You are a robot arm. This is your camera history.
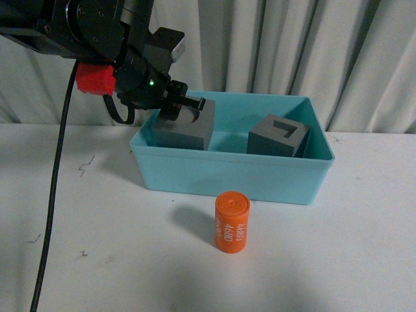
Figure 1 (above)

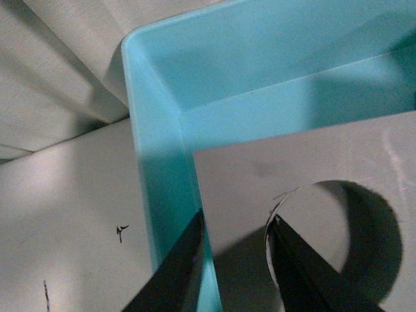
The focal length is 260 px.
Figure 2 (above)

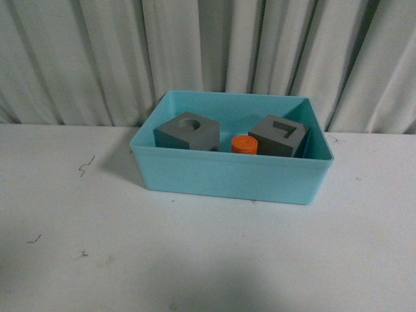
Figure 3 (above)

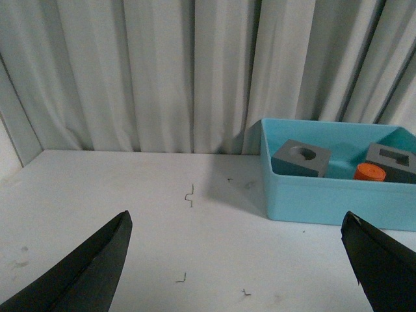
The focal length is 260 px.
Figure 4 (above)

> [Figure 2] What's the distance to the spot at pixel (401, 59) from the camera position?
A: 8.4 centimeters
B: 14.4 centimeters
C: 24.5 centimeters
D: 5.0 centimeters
C
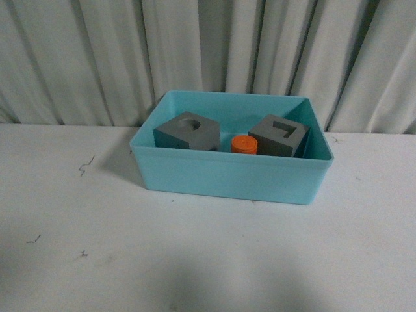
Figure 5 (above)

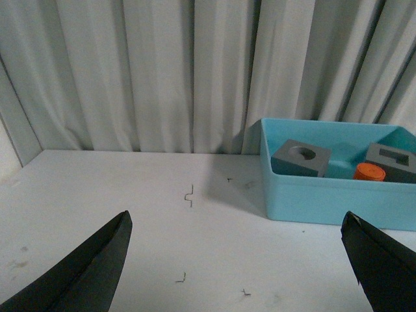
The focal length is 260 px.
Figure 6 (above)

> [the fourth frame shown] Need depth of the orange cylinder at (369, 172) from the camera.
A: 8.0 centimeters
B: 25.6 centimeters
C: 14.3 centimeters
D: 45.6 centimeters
D
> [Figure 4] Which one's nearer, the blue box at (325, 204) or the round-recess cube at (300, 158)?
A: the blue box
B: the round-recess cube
A
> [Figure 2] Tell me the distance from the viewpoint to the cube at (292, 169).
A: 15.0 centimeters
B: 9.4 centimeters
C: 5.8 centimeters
B
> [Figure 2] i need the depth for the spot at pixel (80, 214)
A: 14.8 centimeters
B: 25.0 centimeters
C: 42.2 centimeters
B
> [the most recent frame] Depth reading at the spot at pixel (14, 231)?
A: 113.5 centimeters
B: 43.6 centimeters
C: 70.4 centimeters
B
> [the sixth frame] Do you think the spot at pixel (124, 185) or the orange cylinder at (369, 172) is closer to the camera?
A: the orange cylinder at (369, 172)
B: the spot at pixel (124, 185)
A
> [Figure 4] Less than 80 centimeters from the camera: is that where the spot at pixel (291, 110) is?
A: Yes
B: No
A
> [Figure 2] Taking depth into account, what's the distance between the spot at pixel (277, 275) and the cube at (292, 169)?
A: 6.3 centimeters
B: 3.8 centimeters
B
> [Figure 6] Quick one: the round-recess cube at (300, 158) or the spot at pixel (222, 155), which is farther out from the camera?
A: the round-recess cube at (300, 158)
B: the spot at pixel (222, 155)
B
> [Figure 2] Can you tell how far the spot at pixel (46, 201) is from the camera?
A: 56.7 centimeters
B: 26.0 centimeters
B
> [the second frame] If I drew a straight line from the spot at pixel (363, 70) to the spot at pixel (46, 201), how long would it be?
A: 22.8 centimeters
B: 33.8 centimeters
B
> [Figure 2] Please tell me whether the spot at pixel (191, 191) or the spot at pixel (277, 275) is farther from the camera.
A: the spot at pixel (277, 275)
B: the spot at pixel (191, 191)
B
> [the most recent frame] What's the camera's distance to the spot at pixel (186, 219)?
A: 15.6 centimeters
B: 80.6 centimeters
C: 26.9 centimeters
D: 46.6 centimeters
D
